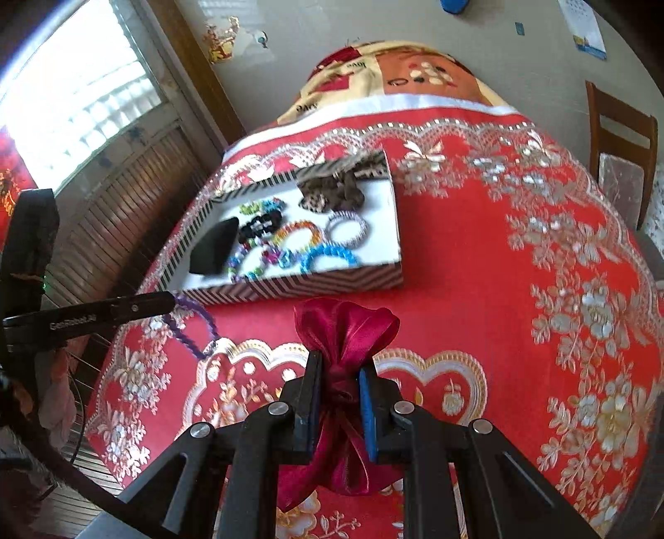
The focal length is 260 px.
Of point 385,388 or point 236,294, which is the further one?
point 236,294

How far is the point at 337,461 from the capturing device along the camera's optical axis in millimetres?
90

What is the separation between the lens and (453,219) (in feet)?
0.85

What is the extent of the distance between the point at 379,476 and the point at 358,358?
5.2cm

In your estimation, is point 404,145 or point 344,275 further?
point 404,145

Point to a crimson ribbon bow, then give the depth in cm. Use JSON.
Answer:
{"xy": [347, 328], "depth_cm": 11.6}

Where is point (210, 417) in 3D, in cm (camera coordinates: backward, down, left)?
(-20.7, 12.0, 12.0)

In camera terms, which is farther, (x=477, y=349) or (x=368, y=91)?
(x=368, y=91)

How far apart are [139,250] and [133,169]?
0.22 metres

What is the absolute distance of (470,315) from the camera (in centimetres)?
19.2

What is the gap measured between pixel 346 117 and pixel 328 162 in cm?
17.2

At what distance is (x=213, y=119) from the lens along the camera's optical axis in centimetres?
66.0

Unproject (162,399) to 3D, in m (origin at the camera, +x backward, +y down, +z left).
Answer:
(-0.236, 0.125, 0.204)

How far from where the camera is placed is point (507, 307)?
0.600 ft

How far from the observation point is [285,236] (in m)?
0.32

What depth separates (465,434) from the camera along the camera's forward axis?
0.07m

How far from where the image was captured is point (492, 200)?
259 millimetres

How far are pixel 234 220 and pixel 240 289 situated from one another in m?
0.16
